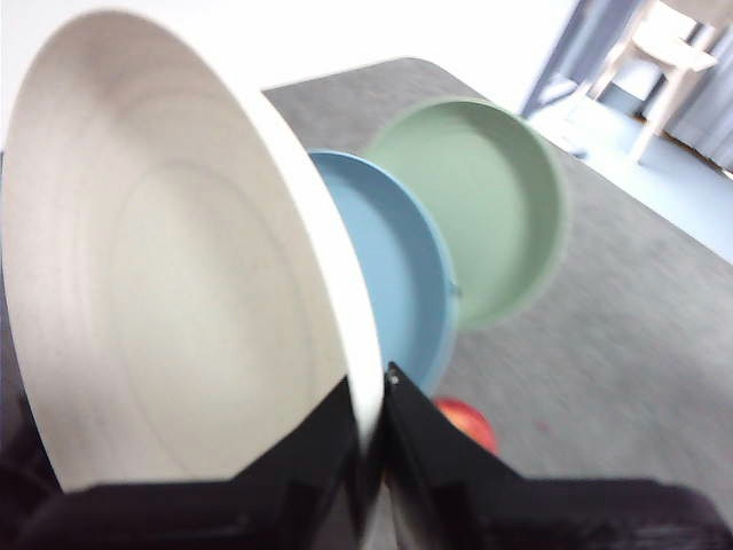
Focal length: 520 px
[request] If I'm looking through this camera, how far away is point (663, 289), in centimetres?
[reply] About 65.3 cm
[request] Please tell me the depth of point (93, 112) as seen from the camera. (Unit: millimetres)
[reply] About 182 mm
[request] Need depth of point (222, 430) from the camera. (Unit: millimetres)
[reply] About 185 mm
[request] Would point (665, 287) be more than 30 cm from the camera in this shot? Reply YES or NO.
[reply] YES
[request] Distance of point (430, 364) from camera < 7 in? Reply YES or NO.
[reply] NO
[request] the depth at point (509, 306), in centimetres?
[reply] About 44.0 cm
